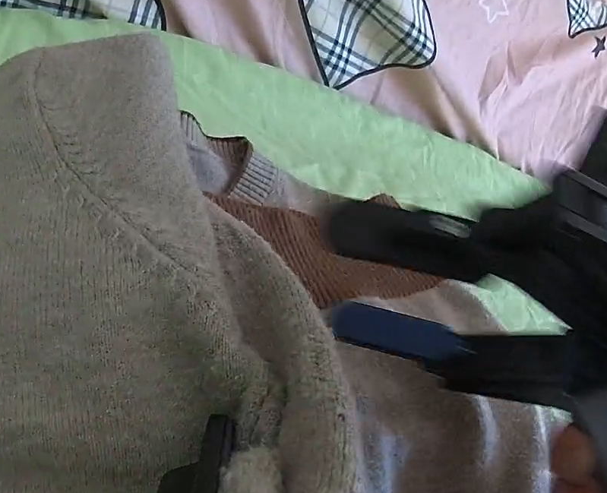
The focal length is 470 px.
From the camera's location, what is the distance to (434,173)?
0.525 metres

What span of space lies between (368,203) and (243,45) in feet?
1.238

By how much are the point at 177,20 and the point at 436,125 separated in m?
0.347

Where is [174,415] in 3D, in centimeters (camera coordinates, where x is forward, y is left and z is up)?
(10.9, 3.2, -4.2)

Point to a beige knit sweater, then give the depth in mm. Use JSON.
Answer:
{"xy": [90, 289], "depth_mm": 124}

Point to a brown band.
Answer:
(333,258)

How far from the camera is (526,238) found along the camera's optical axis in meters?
0.118

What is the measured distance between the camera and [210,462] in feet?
0.288

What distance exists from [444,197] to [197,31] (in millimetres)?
310

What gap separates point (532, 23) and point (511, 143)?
0.622 feet

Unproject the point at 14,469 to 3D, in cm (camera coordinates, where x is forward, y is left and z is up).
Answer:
(9.8, 7.8, -5.9)

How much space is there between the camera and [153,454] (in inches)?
4.16

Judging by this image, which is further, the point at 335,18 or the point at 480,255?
the point at 335,18

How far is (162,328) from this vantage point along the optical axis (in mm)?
120

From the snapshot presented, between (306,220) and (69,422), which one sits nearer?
(69,422)

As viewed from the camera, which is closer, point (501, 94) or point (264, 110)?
point (264, 110)

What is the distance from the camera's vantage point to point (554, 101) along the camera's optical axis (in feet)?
2.115

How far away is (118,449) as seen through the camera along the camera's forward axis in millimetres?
106

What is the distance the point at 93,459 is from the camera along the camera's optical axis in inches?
4.09
